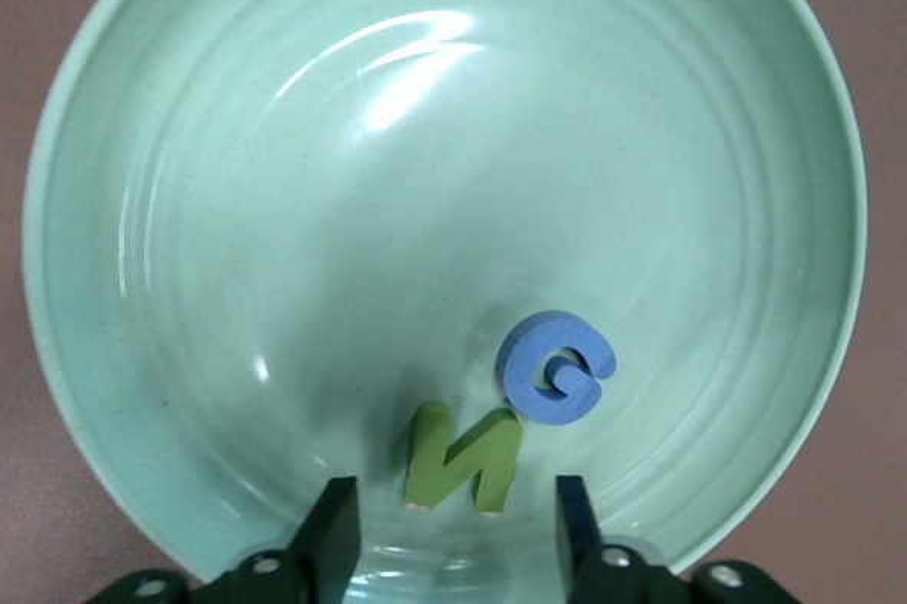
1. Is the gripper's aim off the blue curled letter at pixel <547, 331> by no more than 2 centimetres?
No.
